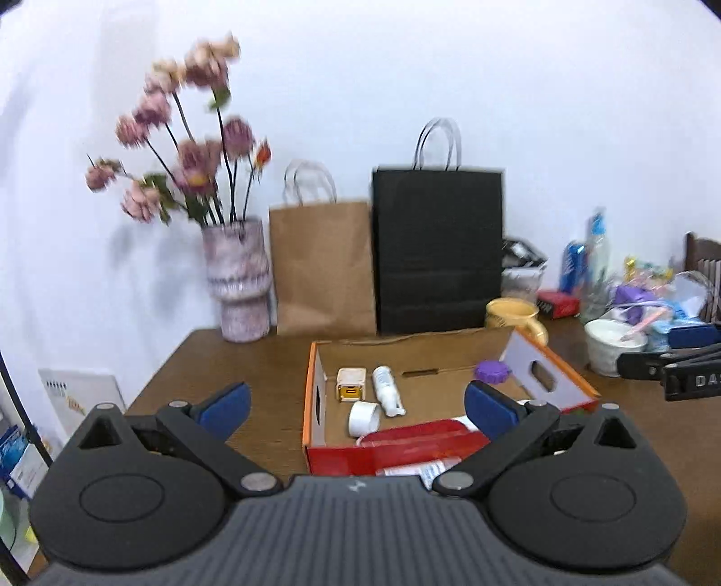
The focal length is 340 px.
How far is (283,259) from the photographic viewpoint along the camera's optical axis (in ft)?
2.220

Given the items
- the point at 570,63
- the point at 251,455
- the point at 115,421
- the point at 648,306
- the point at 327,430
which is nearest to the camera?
the point at 115,421

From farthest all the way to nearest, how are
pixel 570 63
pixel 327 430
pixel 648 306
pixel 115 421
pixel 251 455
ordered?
pixel 570 63 → pixel 648 306 → pixel 327 430 → pixel 251 455 → pixel 115 421

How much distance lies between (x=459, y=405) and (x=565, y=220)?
59.3 centimetres

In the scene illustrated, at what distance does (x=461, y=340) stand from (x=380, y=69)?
0.576m

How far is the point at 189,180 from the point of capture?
46.0 centimetres

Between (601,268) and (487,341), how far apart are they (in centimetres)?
48.8

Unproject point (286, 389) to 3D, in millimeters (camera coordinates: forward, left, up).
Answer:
(500, 113, -136)

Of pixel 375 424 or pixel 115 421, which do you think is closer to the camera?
pixel 115 421

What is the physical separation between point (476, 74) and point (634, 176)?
564 millimetres

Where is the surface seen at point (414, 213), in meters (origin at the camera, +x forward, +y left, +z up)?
(0.603, -0.102, 0.163)

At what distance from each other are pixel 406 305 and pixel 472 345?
0.567 feet

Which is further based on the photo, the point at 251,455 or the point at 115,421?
the point at 251,455

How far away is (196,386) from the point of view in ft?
1.652

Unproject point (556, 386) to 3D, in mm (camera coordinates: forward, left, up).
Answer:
(381, -262, -113)

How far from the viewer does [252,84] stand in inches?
23.23

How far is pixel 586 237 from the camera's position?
2.432 feet

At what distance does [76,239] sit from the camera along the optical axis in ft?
2.174

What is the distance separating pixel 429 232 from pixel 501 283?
0.615 ft

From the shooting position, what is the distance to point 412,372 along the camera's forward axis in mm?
527

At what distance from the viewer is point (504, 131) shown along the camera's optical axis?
65.0 cm

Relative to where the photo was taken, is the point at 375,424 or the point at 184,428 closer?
the point at 184,428

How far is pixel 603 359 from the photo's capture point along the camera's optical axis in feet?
1.448
